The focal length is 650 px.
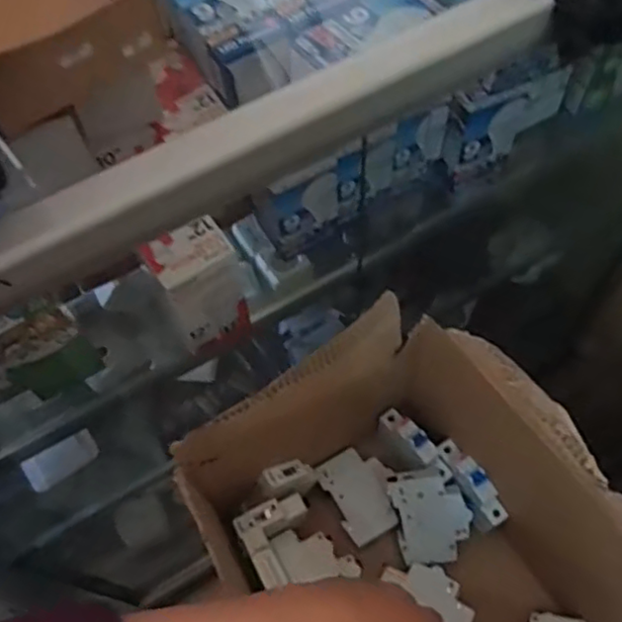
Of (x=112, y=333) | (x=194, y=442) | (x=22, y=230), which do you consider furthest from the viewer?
(x=112, y=333)

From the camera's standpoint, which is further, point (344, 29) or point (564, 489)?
point (564, 489)

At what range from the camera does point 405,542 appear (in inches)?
23.21

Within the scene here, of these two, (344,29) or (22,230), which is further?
(344,29)

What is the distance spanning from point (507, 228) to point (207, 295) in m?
0.689

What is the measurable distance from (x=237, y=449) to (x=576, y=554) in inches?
12.41

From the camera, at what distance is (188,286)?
485 mm

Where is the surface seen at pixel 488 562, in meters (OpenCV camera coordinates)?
(0.166, 0.236, 0.608)

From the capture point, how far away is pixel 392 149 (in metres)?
0.579

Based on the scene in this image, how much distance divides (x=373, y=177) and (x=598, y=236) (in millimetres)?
522

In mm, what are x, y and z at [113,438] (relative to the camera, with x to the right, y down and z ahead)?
(-270, 174, 883)

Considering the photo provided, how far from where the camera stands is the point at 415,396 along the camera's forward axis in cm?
63.0

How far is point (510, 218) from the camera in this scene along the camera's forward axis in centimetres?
105.2

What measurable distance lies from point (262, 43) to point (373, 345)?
255 millimetres

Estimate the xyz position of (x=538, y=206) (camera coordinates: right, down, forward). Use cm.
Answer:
(35.3, -16.2, 101.4)

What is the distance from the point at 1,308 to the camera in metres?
0.368

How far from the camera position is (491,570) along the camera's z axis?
60.6cm

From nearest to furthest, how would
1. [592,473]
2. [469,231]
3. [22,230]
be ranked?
[22,230] → [592,473] → [469,231]

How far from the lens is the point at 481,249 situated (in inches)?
43.01

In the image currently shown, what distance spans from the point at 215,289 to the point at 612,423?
2.452 feet

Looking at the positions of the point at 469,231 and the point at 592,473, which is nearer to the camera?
the point at 592,473

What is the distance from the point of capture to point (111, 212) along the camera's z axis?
360 mm

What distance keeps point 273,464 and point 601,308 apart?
2.496 feet
